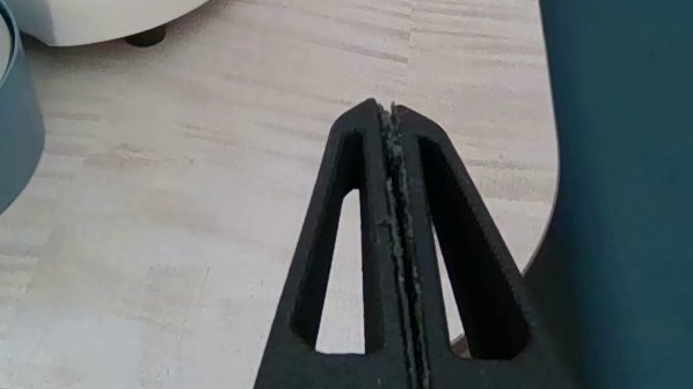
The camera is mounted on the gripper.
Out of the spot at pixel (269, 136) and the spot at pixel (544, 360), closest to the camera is the spot at pixel (544, 360).
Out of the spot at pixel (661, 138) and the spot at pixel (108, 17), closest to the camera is the spot at pixel (108, 17).
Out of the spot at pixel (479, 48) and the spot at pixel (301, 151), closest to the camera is the spot at pixel (301, 151).
